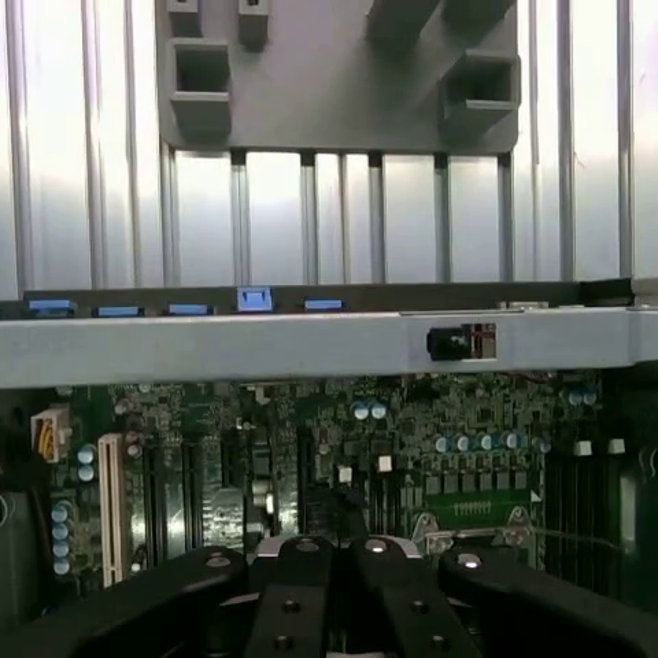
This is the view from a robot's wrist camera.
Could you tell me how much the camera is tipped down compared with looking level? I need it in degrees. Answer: 80 degrees
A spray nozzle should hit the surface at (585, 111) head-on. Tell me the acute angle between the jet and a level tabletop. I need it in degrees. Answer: 90 degrees
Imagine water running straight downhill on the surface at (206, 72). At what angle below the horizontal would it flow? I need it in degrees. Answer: 69 degrees
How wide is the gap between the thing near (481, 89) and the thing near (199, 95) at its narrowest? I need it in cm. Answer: 12 centimeters
